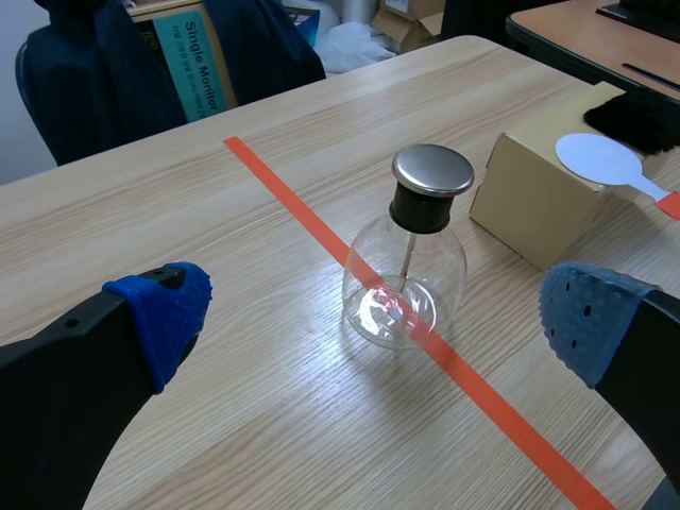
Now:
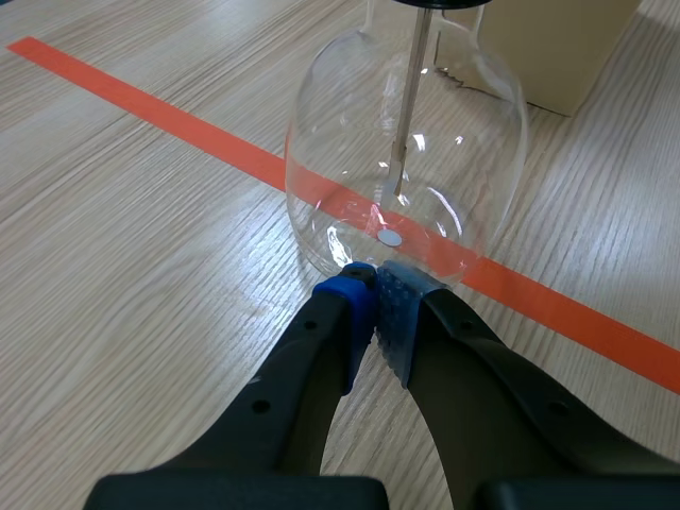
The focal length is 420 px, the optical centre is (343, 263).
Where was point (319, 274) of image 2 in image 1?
[349, 323]
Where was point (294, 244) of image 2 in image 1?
[342, 303]
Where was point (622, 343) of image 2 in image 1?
[500, 412]
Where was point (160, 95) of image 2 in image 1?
[298, 192]
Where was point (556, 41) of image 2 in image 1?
[536, 225]
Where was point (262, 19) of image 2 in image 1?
[372, 154]
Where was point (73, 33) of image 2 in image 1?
[261, 139]
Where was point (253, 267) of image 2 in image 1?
[317, 308]
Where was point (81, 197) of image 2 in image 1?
[242, 243]
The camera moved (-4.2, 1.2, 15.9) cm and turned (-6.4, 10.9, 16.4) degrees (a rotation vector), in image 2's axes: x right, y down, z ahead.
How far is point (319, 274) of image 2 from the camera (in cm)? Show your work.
Same point in image 1: (349, 323)
Lens distortion: small
Corrected for the turn = (349, 323) rotated by (6.4, -10.9, -16.4) degrees = (280, 284)
Parallax in x = 280 - 319 = -39 px
Pixels from centre = 280 - 343 = -63 px
Depth = (focal length × move right - pixels from centre × move ahead) / parallax = (420 × (-4.2) - (-63) × 15.9) / (-39) = (-1764 - (-1001.7)) / (-39) = -762.3 / (-39) = 19.5 cm
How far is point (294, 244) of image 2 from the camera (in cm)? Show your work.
Same point in image 1: (342, 303)
Lens distortion: small
Corrected for the turn = (342, 303) rotated by (6.4, -10.9, -16.4) degrees = (267, 267)
Parallax in x = 267 - 294 = -27 px
Pixels from centre = 267 - 343 = -76 px
Depth = (focal length × move right - pixels from centre × move ahead) / parallax = (420 × (-4.2) - (-76) × 15.9) / (-27) = (-1764 - (-1208.4)) / (-27) = -555.6 / (-27) = 20.6 cm
